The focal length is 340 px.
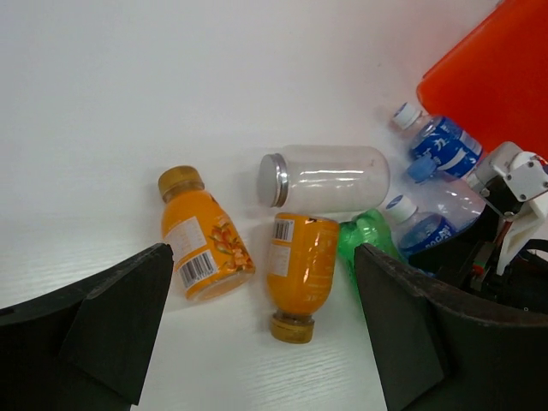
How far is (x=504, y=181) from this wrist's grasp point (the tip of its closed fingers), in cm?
16.7

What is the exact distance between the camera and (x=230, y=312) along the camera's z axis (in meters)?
0.323

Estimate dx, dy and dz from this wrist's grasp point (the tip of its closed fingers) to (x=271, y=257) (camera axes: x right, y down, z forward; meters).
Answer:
(0.002, 0.027, 0.157)

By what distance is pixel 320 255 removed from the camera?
0.295 metres

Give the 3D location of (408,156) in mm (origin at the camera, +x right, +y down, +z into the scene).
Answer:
(182, -74, 458)

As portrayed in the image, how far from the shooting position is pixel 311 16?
465mm

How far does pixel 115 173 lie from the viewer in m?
0.320

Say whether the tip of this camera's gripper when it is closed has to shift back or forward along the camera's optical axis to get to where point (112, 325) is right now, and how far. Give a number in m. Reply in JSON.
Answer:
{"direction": "back", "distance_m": 0.052}

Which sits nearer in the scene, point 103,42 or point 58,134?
point 58,134

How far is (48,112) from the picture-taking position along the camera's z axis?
1.028 feet

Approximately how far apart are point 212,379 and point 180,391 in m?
0.029

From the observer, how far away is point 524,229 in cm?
21.8

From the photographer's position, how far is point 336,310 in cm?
36.2

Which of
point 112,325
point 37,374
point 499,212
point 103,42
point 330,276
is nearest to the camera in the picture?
point 37,374

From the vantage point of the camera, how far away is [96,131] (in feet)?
1.062

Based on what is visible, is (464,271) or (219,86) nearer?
(464,271)

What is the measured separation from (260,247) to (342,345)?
0.136 m

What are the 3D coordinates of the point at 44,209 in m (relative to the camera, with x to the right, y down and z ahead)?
(-0.204, -0.001, 0.292)

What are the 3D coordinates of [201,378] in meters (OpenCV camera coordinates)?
(-0.067, 0.151, 0.299)

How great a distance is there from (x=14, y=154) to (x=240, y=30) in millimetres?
284

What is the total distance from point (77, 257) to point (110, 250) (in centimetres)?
2.7

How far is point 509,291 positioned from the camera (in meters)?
0.230

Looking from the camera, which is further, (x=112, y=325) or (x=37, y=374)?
(x=112, y=325)

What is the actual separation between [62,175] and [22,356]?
0.287 m

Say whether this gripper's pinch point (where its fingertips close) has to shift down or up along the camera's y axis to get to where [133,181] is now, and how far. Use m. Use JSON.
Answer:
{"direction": "up", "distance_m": 0.044}

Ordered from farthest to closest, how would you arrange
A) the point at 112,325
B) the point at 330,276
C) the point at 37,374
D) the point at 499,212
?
the point at 330,276
the point at 499,212
the point at 112,325
the point at 37,374

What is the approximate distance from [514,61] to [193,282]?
0.424m
